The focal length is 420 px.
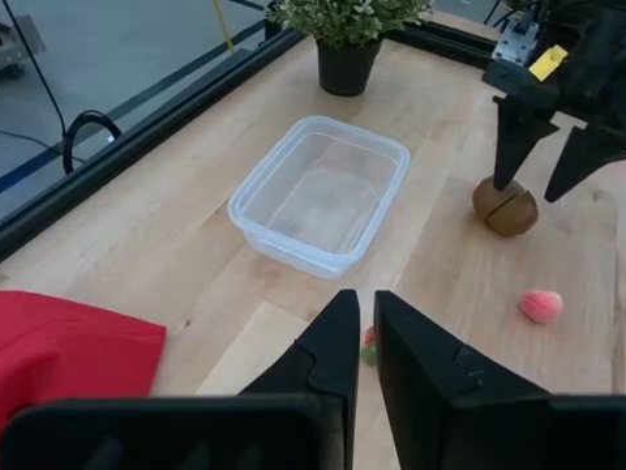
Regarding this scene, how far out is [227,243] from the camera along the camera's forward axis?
38.9 centimetres

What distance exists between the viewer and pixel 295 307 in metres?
0.35

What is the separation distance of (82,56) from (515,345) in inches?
103.46

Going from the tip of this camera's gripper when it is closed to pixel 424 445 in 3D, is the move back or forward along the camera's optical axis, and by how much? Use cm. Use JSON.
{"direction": "back", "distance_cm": 4.1}

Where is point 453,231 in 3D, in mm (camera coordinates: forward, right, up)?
(420, 142, 3)

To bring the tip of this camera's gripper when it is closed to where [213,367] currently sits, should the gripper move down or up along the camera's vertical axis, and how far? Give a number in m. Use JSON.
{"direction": "down", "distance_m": 0.077}

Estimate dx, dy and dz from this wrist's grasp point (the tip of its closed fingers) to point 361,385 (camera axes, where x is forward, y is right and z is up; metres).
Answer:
(0.201, 0.022, -0.091)

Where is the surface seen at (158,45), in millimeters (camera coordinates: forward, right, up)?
(2466, -887, 1092)

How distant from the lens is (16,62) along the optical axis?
204.9cm

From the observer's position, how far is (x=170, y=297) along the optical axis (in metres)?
0.35

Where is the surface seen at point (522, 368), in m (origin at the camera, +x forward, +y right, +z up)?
(0.328, 0.167, -0.107)

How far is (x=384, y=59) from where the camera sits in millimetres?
657

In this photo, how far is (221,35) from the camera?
8.525 ft

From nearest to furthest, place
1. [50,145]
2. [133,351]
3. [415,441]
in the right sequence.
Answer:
[415,441] → [133,351] → [50,145]

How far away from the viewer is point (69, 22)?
2536 mm

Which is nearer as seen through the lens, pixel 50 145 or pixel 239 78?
pixel 239 78

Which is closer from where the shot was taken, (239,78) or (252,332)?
(252,332)

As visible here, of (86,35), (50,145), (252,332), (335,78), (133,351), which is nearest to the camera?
(133,351)

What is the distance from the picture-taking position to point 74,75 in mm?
2187

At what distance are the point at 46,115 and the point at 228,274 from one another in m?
1.98

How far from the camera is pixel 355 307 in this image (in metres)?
0.09

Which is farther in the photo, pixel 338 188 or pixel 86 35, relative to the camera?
pixel 86 35

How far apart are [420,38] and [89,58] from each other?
87.05 inches

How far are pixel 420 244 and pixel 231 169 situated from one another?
21.3 cm

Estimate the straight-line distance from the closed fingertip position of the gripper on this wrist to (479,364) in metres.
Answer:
0.04

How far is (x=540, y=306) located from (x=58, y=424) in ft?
1.23

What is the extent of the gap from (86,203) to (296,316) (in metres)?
0.23
